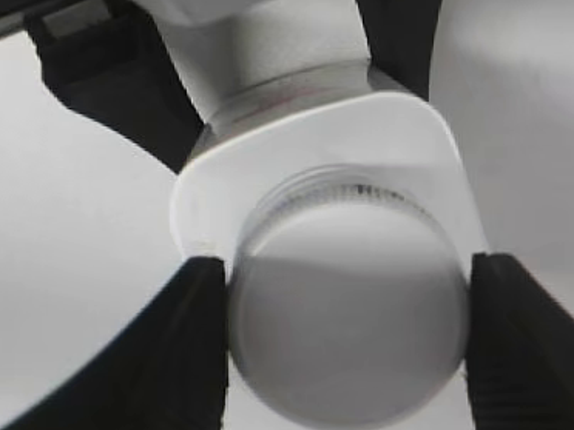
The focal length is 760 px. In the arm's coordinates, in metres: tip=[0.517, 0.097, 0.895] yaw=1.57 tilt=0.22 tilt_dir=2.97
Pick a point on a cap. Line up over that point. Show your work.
Cap: pixel (347, 313)
Spot straight below the gripper: (351, 314)
Error right in the picture: about 0.000 m
Error up in the picture: about 0.002 m
Picture right, in the arm's axes = (cos(yaw), sin(yaw)) = (cos(1.57), sin(1.57)) = (0.001, 1.000)
Picture up, in the arm's axes = (-sin(yaw), cos(yaw)) = (-1.000, 0.001)
Move = error right * picture right + error up * picture up = 0.000 * (0.001, 1.000) + 0.002 * (-1.000, 0.001) = (-0.002, 0.000) m
Goal = tip + move = (0.517, 0.097) + (-0.002, 0.000) = (0.515, 0.097) m
Distance to move = sqrt((-0.002)^2 + 0.000^2) = 0.002 m
Already lined up (within 0.02 m)? 0.002 < 0.02, so yes
